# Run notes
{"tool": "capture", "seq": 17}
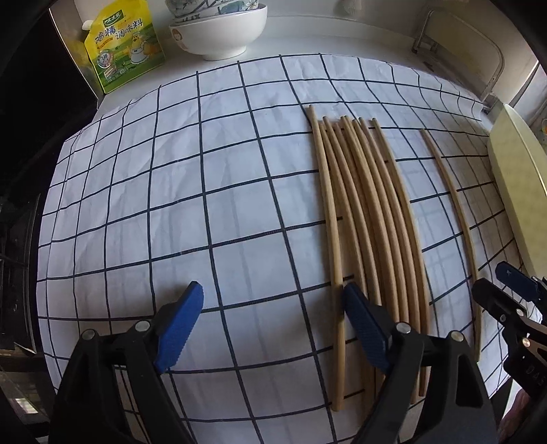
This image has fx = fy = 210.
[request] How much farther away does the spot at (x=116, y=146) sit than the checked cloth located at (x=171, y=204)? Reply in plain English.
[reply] Roughly 23 millimeters.
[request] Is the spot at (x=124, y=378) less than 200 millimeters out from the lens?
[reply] yes
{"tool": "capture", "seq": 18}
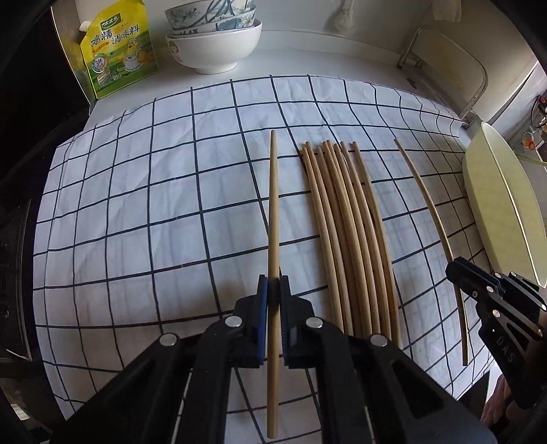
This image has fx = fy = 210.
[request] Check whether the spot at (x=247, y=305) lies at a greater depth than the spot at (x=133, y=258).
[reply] no
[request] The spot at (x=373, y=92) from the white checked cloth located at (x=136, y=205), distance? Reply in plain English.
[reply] About 312 millimeters.
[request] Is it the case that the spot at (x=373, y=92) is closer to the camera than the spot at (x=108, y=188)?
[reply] no
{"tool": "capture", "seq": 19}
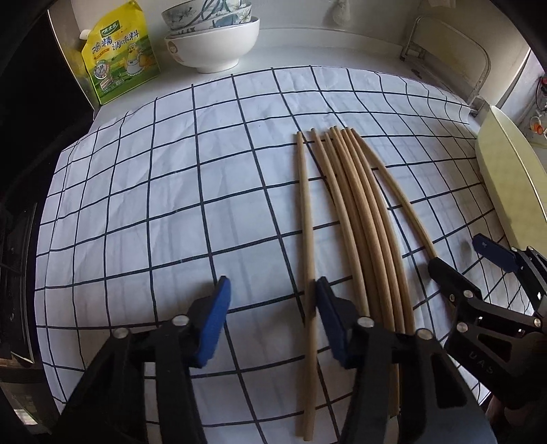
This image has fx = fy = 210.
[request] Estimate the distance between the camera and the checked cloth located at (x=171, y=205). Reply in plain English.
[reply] I'd say 147 millimeters.
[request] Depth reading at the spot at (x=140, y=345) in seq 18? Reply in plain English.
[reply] Its depth is about 116 millimeters.
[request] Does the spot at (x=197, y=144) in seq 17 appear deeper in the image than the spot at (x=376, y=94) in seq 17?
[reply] no
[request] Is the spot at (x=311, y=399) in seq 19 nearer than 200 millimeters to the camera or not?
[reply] yes
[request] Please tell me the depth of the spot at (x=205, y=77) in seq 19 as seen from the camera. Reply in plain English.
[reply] Estimated at 232 millimeters.
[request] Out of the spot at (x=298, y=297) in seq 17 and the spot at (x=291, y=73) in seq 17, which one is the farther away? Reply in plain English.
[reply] Looks like the spot at (x=291, y=73) in seq 17.
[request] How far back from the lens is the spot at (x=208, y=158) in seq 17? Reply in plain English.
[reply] It's roughly 151 millimeters from the lens.
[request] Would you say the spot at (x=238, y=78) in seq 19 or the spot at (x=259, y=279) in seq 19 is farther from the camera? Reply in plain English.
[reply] Probably the spot at (x=238, y=78) in seq 19.
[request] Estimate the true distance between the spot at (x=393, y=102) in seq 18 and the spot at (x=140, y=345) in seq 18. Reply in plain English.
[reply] My estimate is 402 millimeters.
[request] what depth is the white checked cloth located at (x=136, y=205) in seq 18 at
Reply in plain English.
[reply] I'd estimate 155 millimeters.
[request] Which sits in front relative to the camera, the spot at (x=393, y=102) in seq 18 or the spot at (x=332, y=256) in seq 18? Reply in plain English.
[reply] The spot at (x=332, y=256) in seq 18, I think.
